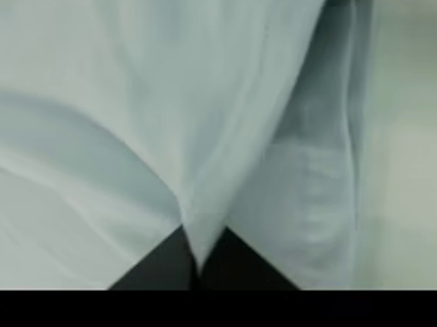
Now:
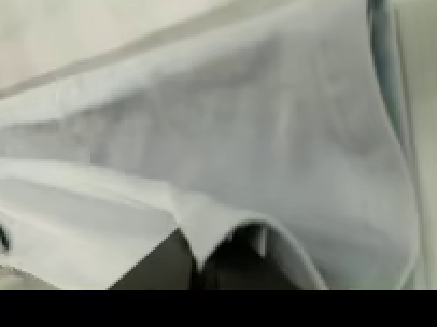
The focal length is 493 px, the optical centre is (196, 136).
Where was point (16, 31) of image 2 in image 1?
out of view
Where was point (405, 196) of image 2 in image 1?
[345, 206]
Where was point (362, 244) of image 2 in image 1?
[298, 239]
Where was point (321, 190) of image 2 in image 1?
[267, 190]
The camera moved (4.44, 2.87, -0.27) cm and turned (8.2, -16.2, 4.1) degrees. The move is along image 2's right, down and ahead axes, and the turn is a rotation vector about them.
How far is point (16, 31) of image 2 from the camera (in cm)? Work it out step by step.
Match in image 1: out of view, so can't triangulate
Depth ≈ 37.6 cm
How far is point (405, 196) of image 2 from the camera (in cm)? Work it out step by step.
Match in image 1: (345, 206)
Lens distortion: small
Corrected for the turn = (345, 206) rotated by (-8.2, 16.2, -4.1) degrees = (534, 278)
Parallax in x = 534 − 405 = 129 px
Pixels from centre = 534 − 196 = 338 px
Depth = (focal length × move right − pixels from centre × move ahead) ÷ parallax = (493 × 4.44 − 338 × (-0.27)) ÷ 129 = (2188.92 − (-91.26)) ÷ 129 = 2280.18 ÷ 129 = 17.7 cm
